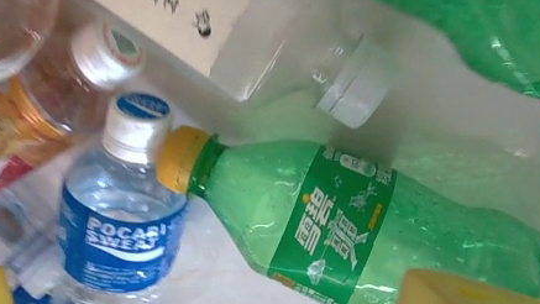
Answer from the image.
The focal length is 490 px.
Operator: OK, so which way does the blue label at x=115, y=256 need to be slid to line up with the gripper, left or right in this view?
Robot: right
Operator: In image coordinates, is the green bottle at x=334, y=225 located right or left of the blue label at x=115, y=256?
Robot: right
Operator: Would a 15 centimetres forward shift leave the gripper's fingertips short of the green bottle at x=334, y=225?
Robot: no
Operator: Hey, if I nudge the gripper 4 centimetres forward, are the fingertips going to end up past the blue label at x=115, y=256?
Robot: no
